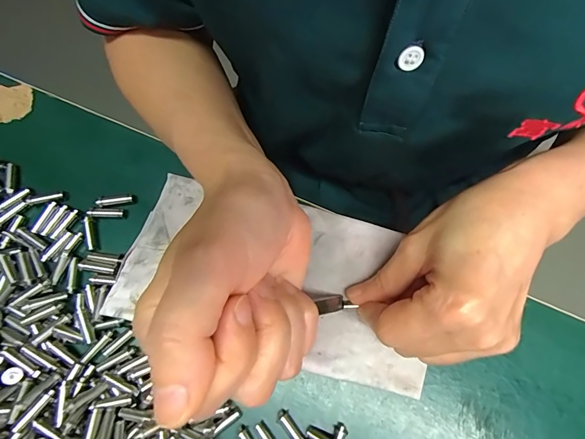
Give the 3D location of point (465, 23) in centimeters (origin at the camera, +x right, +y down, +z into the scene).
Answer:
(6.5, -7.2, 13.2)

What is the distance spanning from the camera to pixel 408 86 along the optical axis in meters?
0.16

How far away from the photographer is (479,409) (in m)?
0.20

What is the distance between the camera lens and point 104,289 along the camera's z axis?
0.22 m

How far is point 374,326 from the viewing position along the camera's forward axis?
0.18 metres

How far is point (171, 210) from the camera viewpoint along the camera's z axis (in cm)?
23.4

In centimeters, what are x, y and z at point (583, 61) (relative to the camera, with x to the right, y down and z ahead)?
(11.1, -6.0, 13.3)

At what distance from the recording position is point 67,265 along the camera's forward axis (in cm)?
22.7

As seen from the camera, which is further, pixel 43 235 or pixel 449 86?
pixel 43 235

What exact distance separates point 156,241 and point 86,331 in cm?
5.8

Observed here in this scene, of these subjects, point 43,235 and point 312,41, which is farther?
point 43,235

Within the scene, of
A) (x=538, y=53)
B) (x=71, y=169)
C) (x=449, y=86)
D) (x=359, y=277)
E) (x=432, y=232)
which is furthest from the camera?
(x=71, y=169)

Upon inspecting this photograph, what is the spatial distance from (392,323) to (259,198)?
8.4 cm

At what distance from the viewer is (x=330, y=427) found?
20.8 centimetres

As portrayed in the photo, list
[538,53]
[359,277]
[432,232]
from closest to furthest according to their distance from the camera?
[538,53], [432,232], [359,277]

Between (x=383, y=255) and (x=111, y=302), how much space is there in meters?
0.16

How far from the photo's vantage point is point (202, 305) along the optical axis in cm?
12.0

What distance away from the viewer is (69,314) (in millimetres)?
218

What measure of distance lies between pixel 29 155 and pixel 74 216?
57mm

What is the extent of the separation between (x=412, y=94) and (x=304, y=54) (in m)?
0.05

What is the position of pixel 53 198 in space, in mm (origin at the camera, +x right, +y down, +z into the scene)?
(-142, -13, 237)

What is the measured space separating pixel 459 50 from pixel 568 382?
0.20 metres
